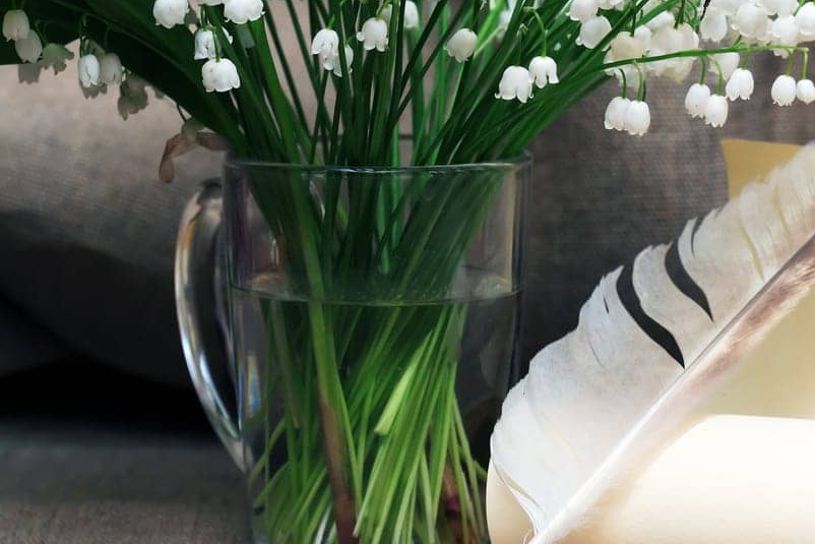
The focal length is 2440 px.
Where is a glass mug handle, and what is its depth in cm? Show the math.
Position in the image: (203, 308)
Edge pixels: (194, 194), (239, 468)
Apparent span = √((239 − 194)² + (468 − 194)²) = 278 px
Physical span ≈ 7.1 cm
Distance from the camera = focal length × physical span ÷ apparent span = 2440 × 7.1 ÷ 278 = 62.3 cm
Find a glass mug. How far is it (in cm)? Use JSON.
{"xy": [358, 361], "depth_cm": 57.8}
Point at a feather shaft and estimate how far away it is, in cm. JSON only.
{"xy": [740, 323], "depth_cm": 59.0}
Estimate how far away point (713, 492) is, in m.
0.562
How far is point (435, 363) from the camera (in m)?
0.585
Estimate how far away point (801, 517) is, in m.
0.554
